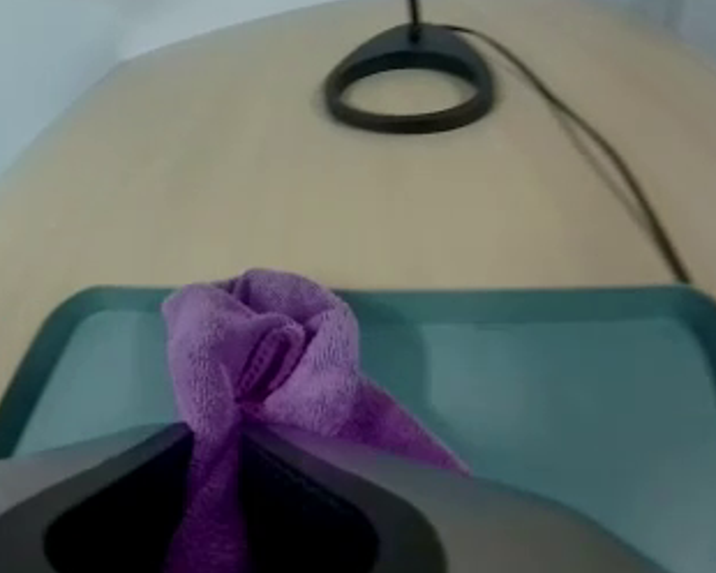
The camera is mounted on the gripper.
- Estimate depth: the purple cloth located at (262, 343). (in millimetres)
= 112
- I need to know: is the spot at pixel (329, 167) nearer the camera than the spot at pixel (218, 532) is? Return a boolean.
= False
- Compute the depth of the spot at pixel (340, 477) in camera coordinates. (in millimetres)
= 75
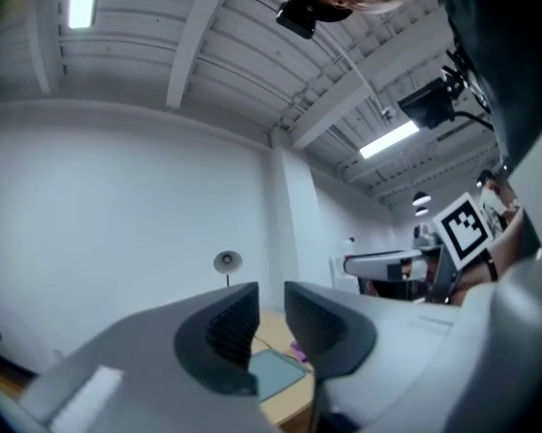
- Estimate depth: the spot at pixel (250, 221). (in millimetres)
= 1347
- I need to know: is the spot at pixel (287, 78) nearer the camera than the spot at pixel (280, 122) is? Return a boolean.
= True
- Compute the depth of the spot at pixel (266, 316) in camera coordinates. (in millimetres)
= 942
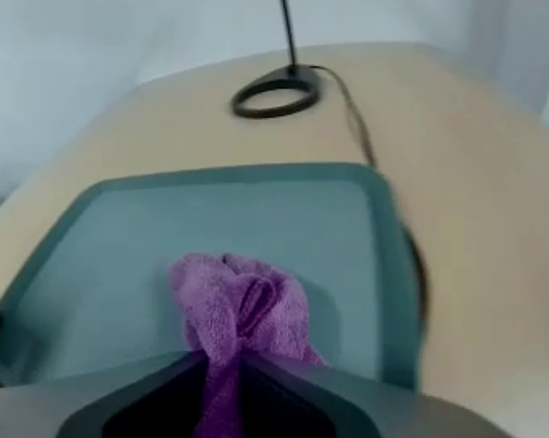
- Estimate depth: the tray located at (110, 252). (in millimetres)
= 184
- I need to know: is the cloth located at (232, 307) nearer the camera than the spot at pixel (190, 109) is? Return a boolean.
= True
- Compute the depth of the spot at pixel (225, 33) in camera coordinates. (in millimetres)
= 628
